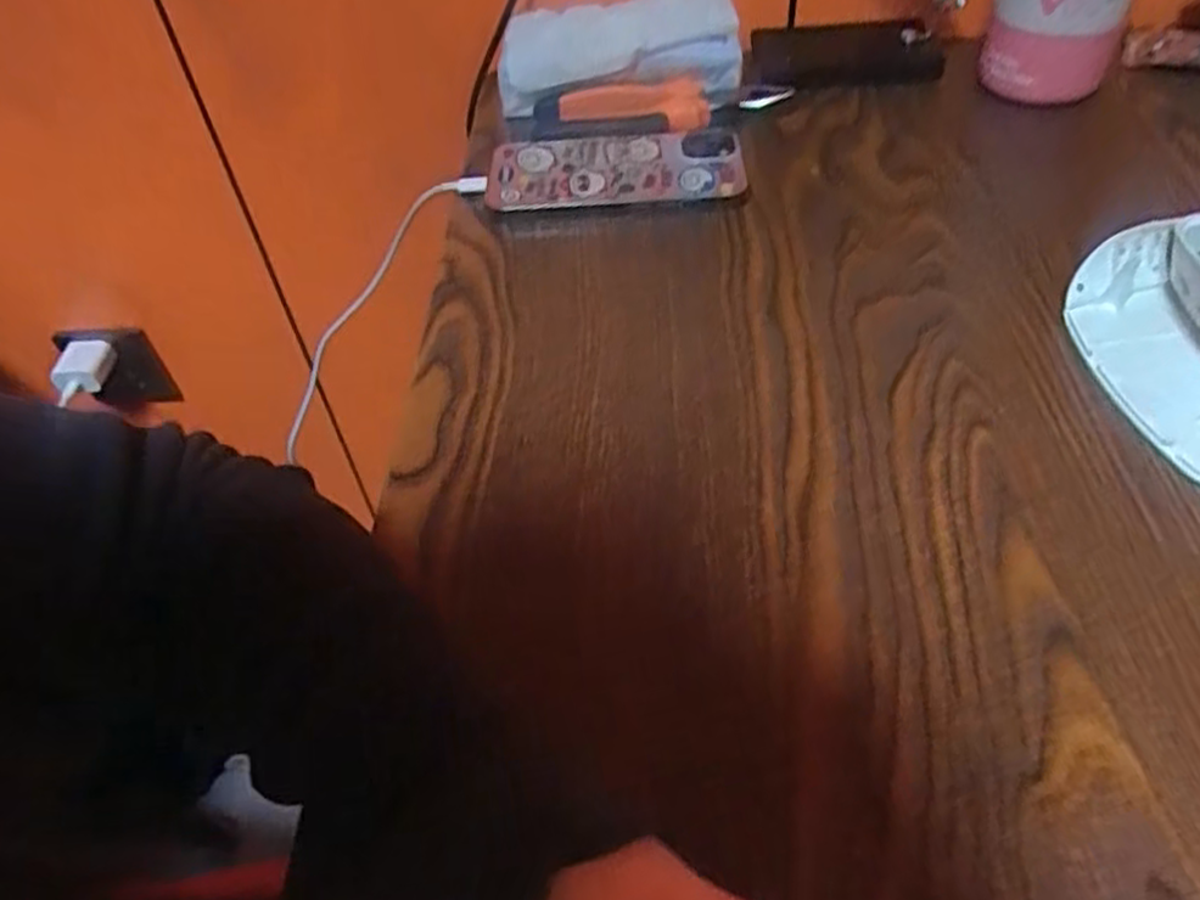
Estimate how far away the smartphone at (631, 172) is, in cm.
47.0
